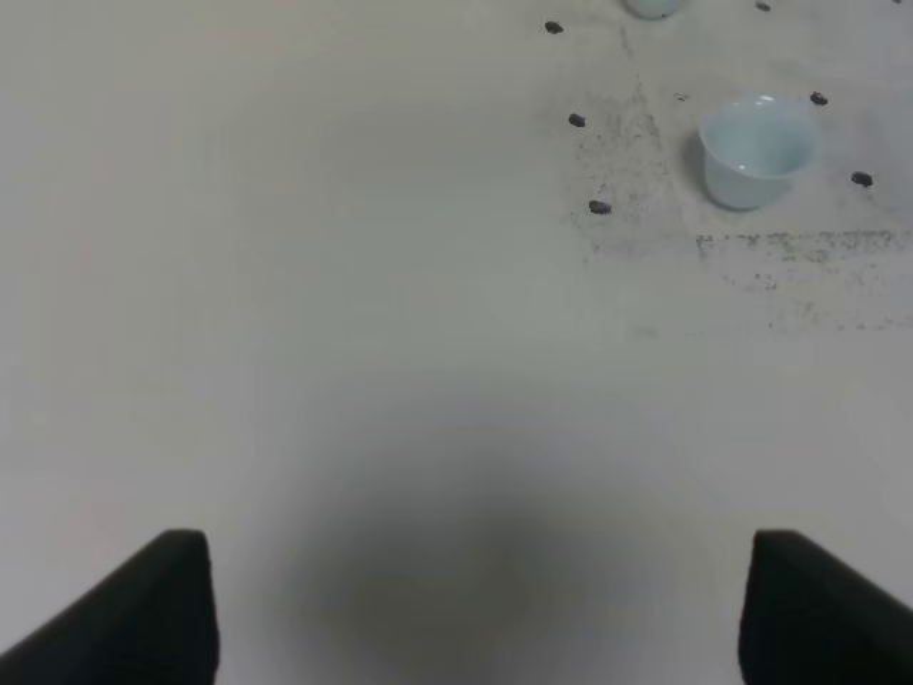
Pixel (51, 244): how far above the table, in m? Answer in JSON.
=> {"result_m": 0.000}
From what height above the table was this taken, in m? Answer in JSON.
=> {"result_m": 0.328}
